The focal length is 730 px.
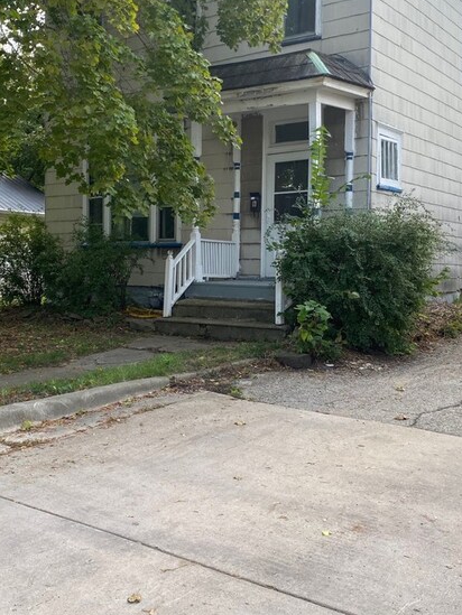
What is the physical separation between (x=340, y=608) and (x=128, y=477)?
2.07 metres

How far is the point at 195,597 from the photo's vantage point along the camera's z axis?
3226 millimetres

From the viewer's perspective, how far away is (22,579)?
338 centimetres

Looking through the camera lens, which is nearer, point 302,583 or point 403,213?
point 302,583

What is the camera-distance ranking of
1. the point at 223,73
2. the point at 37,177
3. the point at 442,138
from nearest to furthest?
the point at 223,73 < the point at 442,138 < the point at 37,177

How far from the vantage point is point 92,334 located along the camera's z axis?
11.2m

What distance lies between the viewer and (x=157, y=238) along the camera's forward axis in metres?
13.7

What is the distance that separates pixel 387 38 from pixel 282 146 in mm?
2423

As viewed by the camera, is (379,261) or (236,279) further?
(236,279)

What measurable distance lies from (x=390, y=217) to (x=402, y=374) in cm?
222

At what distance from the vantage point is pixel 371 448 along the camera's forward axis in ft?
18.3

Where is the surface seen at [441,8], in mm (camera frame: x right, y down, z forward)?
(4051, -5781, 14173)

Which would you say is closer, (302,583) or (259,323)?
(302,583)

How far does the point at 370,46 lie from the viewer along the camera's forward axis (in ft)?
37.8

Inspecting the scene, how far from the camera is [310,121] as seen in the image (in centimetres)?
1076

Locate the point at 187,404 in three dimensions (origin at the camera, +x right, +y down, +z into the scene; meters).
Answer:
(-0.41, 0.92, 6.93)

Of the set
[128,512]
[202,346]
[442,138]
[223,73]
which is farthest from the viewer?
[442,138]

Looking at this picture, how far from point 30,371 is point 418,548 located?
552 cm

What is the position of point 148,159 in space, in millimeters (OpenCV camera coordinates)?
(-1008, -1808, 8847)

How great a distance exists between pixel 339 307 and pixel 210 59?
6.13m

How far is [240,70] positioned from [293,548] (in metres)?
9.40

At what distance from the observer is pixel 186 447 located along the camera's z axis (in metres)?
5.59

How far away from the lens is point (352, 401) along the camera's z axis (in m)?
7.12
